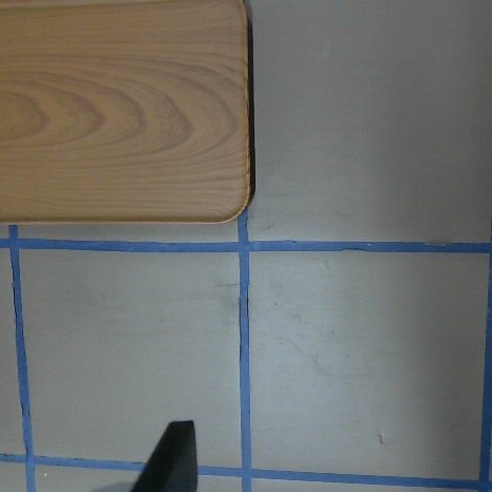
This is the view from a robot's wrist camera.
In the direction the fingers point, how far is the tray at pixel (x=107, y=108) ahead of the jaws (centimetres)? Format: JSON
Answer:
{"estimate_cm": 33.6}
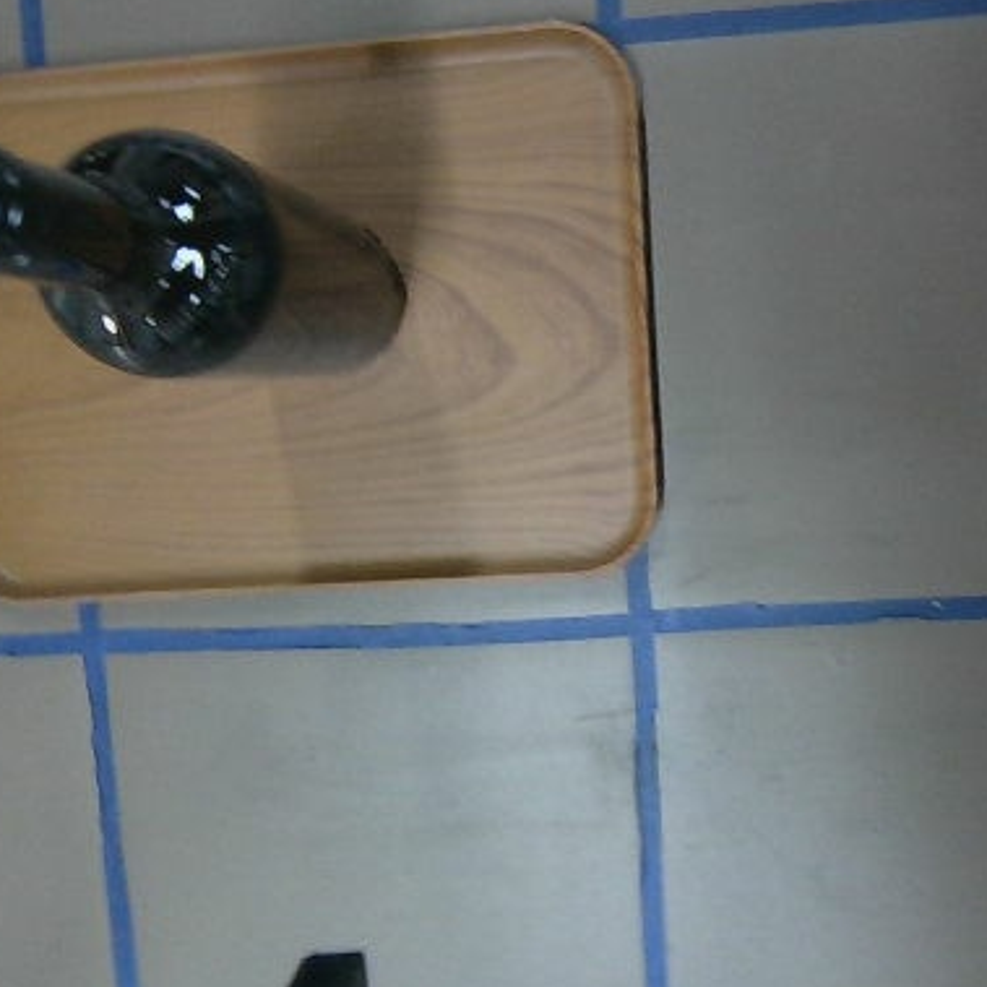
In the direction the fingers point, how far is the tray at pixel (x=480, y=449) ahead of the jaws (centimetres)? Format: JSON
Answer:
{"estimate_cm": 35.2}
